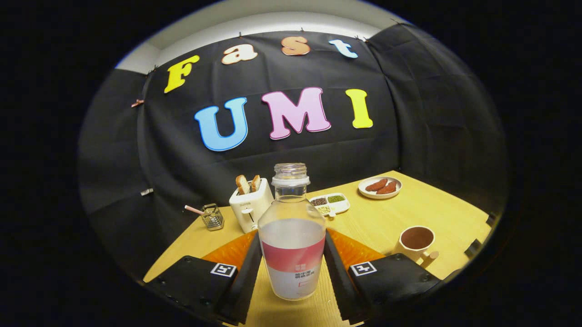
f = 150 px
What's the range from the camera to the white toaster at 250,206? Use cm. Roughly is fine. Around 41 centimetres.
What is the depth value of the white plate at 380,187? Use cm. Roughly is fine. Looks like 57 centimetres.
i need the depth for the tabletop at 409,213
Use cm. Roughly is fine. Around 37 centimetres.
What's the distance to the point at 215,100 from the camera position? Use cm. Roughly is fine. It's about 63 centimetres away.
